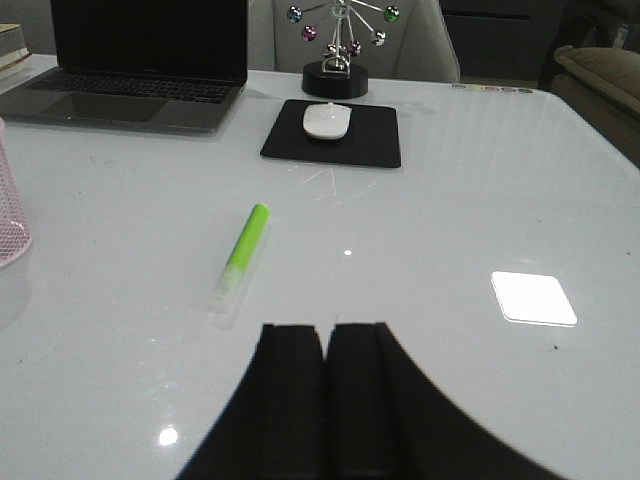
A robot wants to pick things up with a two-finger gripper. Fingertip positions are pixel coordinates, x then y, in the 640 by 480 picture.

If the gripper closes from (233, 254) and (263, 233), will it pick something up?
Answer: No

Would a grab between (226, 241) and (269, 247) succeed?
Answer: Yes

